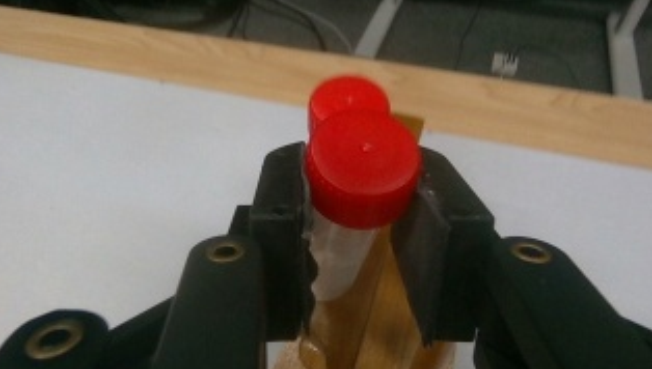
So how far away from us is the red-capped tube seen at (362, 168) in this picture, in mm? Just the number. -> 79
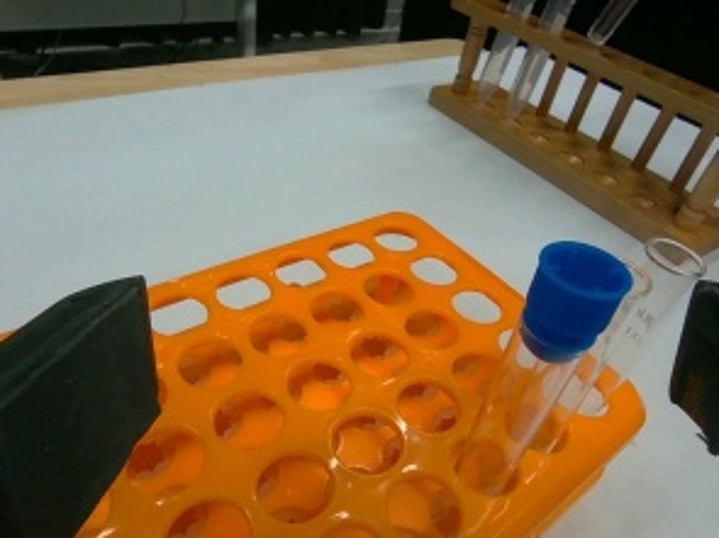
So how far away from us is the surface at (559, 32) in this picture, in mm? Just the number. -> 360
